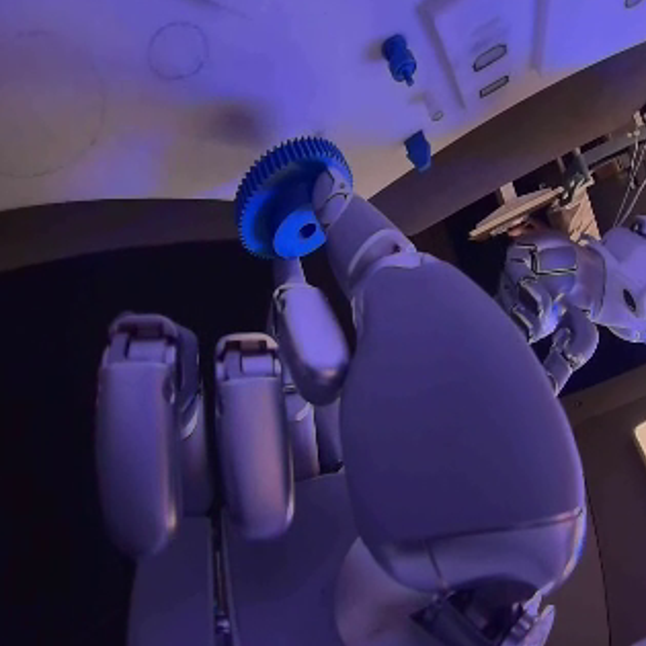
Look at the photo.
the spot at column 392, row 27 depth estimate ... 9.9 centimeters.
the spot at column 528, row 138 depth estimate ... 27.9 centimeters.
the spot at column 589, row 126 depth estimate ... 27.9 centimeters.
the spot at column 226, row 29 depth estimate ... 7.9 centimeters.
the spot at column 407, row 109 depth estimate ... 16.8 centimeters.
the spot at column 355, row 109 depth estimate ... 15.3 centimeters.
